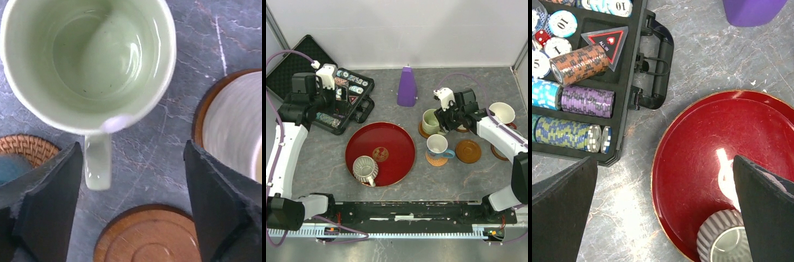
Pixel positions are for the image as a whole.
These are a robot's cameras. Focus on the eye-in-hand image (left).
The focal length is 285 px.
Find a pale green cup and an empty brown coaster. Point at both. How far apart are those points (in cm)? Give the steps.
Pale green cup: at (89, 43), depth ≈ 22.2 cm
Empty brown coaster: at (148, 244), depth ≈ 25.8 cm
Difference across the image ≈ 17.9 cm
Depth difference = 25.8 - 22.2 = 3.6 cm
Straight-line distance = sqrt(difference across the image^2 + depth difference^2) = sqrt(17.9^2 + 3.6^2) = 18.3 cm
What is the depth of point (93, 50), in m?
0.22
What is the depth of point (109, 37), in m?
0.22
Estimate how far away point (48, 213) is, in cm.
9.1
